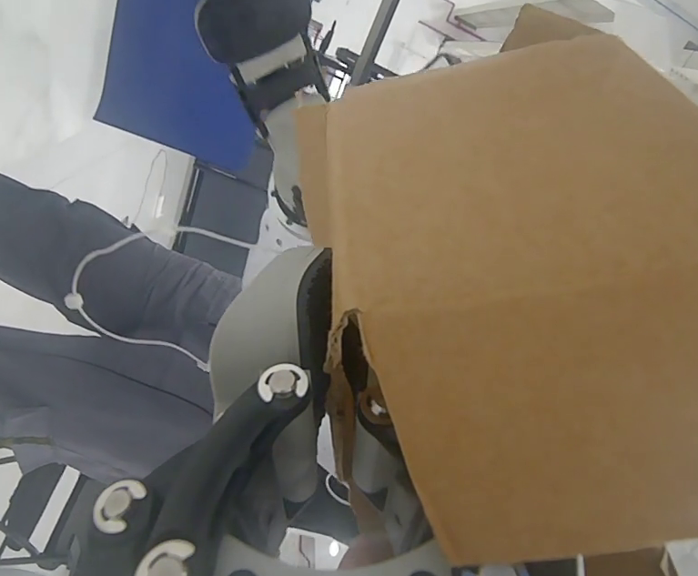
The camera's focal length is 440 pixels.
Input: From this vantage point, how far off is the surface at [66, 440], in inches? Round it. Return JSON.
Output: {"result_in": 26}
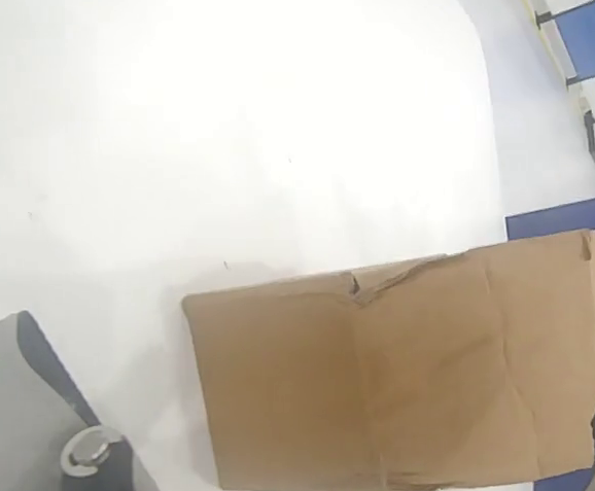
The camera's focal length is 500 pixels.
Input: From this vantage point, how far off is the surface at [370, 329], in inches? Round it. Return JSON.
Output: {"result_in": 6}
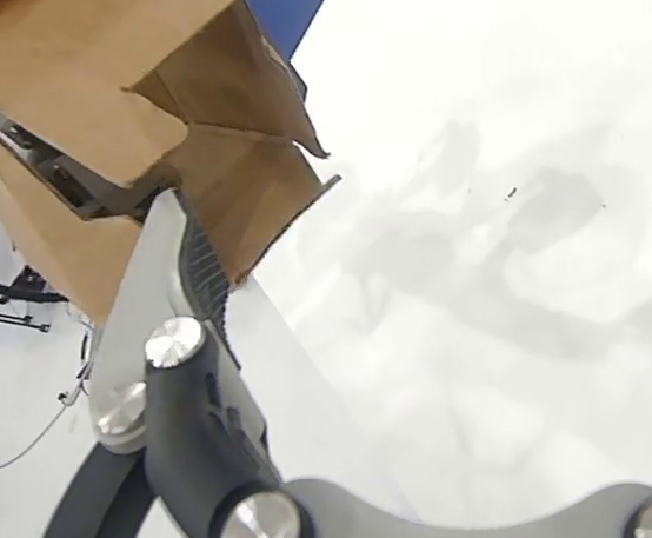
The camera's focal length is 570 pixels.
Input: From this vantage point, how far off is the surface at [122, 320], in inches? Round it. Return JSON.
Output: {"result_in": 4}
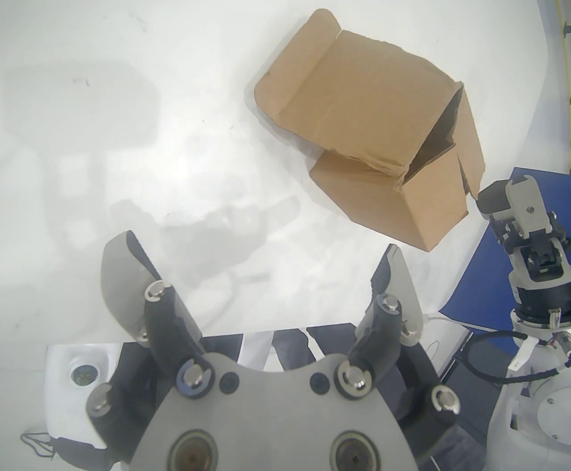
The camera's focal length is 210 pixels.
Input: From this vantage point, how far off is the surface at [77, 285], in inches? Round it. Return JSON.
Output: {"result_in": 5}
